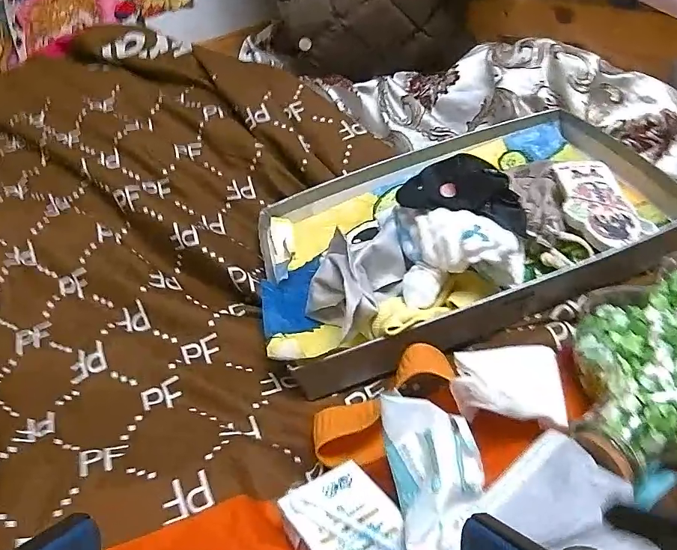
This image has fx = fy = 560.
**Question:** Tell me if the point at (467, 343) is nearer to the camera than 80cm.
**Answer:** Yes.

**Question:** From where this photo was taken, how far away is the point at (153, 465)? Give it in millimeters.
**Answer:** About 341mm.

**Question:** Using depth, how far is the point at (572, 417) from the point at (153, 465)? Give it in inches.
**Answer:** About 11in.

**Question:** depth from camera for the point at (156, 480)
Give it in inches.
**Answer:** About 13in.

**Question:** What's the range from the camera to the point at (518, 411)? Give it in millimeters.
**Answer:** About 302mm.

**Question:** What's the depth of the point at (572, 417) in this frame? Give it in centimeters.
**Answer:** About 34cm.

